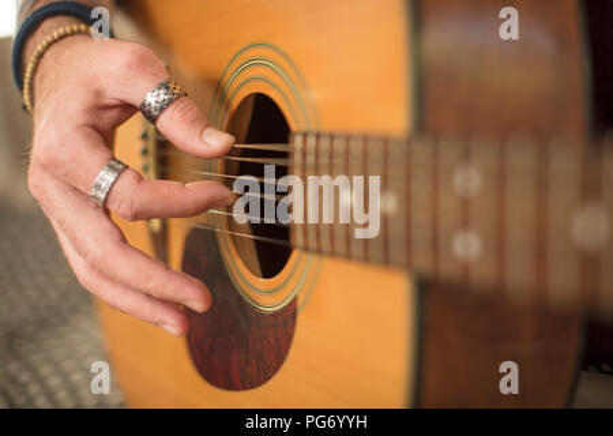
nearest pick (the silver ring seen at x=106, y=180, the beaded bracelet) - The silver ring.
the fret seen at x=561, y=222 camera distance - 0.241 metres.
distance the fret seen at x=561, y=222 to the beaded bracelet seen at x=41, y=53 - 0.314 metres.
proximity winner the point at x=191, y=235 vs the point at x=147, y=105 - The point at x=147, y=105.
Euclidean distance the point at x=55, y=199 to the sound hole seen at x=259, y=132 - 0.110 metres.
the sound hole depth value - 0.356 metres.
